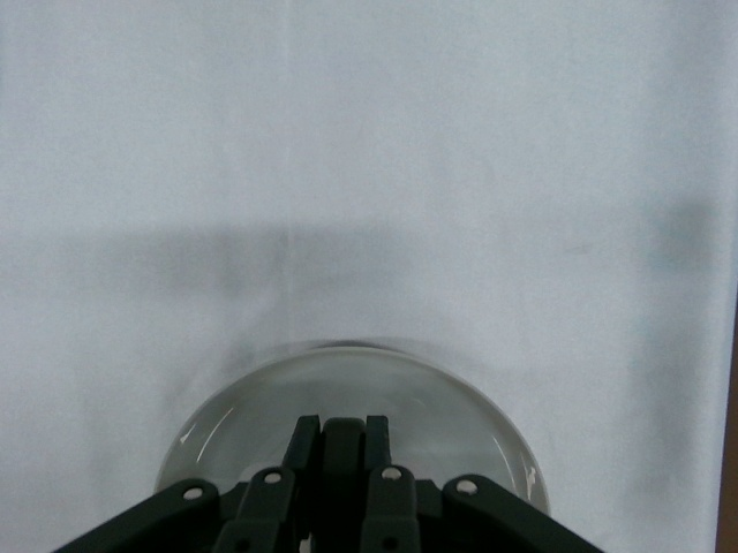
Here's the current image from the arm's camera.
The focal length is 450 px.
extra depth of the gray plate at (218, 432) over point (188, 490) - 84 millimetres
point (520, 425) depth from viewpoint - 208 millimetres
3D distance between the gray plate at (218, 432) and point (569, 512) - 170 millimetres
depth offset point (434, 234) relative to point (366, 442) - 56 millimetres
measured depth of point (460, 256) - 198 millimetres
